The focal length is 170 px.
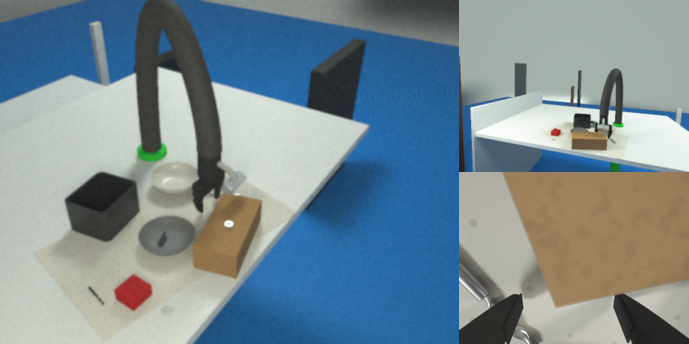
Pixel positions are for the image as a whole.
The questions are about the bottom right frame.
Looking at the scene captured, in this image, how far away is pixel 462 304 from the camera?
0.12 m

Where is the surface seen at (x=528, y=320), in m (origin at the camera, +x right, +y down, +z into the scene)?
(-0.034, 0.047, 0.124)

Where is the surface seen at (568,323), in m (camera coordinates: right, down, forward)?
(-0.004, 0.050, 0.126)

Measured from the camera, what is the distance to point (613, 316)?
124mm

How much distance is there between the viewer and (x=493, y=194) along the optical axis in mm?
88

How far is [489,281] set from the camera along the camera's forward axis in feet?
0.36

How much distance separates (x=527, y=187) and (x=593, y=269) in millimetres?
19

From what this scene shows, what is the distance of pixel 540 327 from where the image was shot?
12.7cm

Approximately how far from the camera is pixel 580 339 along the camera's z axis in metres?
0.13

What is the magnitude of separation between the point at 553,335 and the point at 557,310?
0.98 inches

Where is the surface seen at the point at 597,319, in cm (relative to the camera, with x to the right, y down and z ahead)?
(1.7, 4.6, 12.5)

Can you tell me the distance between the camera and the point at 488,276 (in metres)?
0.11

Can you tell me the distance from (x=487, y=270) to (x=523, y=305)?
34mm

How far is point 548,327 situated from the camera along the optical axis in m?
0.13

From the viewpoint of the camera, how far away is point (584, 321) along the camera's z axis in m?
0.12

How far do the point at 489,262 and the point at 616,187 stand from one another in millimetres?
99
